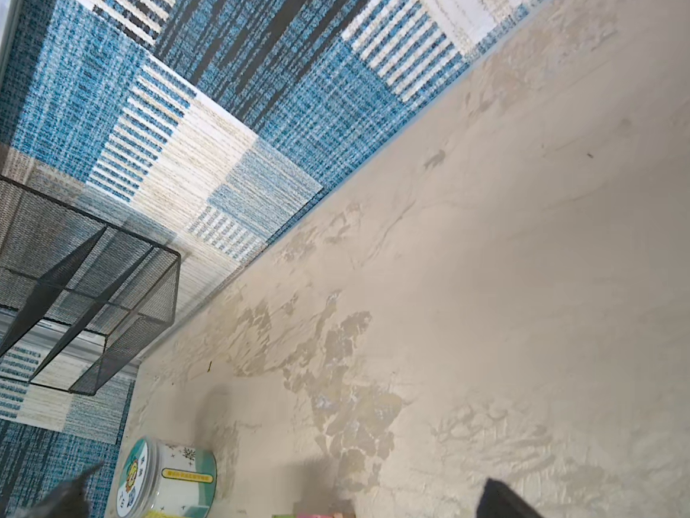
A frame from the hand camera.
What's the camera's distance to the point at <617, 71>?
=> 31.1 centimeters
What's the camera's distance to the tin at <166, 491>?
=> 39.6 centimeters
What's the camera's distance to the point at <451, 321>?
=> 31.6 centimeters
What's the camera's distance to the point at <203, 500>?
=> 42.3 centimeters
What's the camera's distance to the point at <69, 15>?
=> 37.0 centimeters
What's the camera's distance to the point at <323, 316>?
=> 42.6 centimeters
